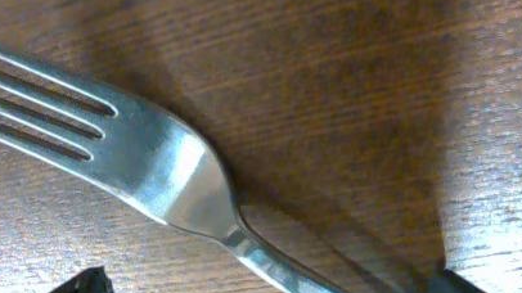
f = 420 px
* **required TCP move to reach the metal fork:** 1.1 inches to the left, 1.0 inches up and 0.6 inches forward
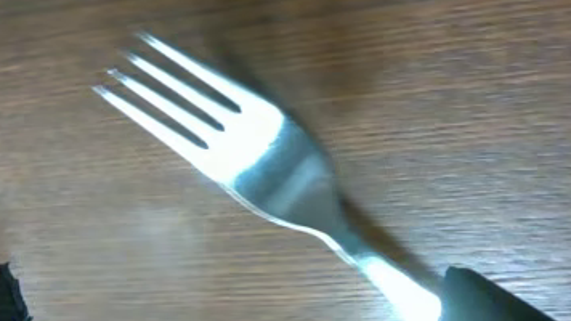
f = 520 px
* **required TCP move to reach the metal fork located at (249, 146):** 0.3 inches to the right, 0.1 inches up and 2.0 inches forward
